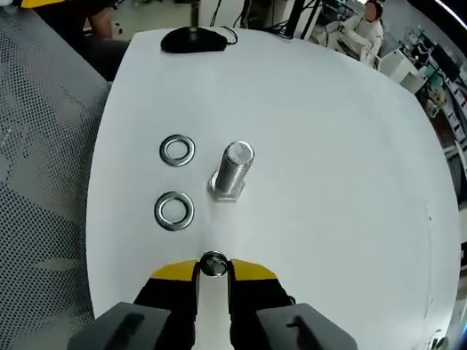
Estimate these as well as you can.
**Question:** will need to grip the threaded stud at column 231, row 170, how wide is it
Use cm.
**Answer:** Around 1.9cm across.

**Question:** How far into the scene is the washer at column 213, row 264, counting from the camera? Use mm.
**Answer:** 118mm from the camera.

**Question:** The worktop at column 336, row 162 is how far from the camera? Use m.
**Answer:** Maybe 0.196m.

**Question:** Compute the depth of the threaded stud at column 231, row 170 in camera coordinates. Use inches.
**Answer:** It's roughly 4.7in from the lens.

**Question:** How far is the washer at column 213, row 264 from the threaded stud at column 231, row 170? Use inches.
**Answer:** Around 2.5in.

